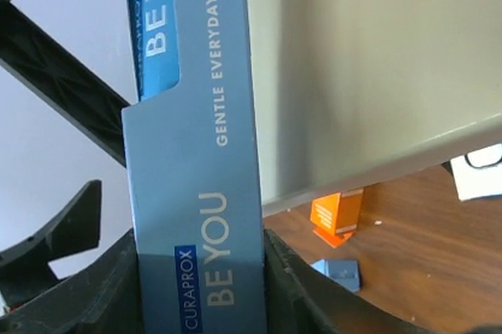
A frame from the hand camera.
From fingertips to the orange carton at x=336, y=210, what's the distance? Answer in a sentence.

It measures 32.0 cm.

